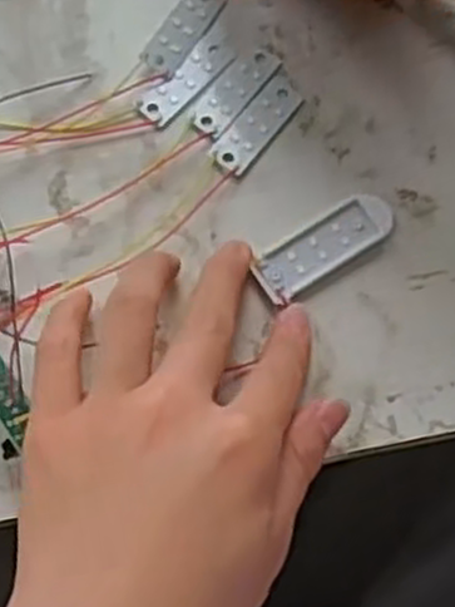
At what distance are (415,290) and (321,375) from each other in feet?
0.164

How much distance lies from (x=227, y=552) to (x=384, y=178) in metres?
0.174

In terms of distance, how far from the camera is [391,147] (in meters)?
0.400

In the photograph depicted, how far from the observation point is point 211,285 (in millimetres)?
354

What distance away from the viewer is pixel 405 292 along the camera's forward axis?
0.382 meters

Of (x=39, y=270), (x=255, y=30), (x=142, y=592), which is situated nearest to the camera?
(x=142, y=592)

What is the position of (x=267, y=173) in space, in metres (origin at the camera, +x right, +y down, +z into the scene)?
(0.015, -0.051, 0.395)

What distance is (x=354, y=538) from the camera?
891 millimetres

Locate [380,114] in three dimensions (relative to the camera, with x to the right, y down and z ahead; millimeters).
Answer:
(61, -75, 405)

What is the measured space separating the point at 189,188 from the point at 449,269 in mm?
105

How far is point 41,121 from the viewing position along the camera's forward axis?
0.398m

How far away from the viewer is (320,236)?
1.255 feet

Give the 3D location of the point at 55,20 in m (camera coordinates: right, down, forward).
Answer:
(-0.072, -0.118, 0.414)

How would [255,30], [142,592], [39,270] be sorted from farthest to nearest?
1. [255,30]
2. [39,270]
3. [142,592]

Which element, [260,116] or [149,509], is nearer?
[149,509]

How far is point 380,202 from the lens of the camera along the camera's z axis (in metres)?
0.387

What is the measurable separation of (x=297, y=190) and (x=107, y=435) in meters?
0.140

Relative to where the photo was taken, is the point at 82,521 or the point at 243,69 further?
the point at 243,69

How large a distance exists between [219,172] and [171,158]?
0.81 inches

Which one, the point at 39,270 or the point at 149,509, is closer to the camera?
the point at 149,509

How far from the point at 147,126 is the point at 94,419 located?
0.458ft

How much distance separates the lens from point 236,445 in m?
0.295

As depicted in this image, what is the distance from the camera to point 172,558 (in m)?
0.283
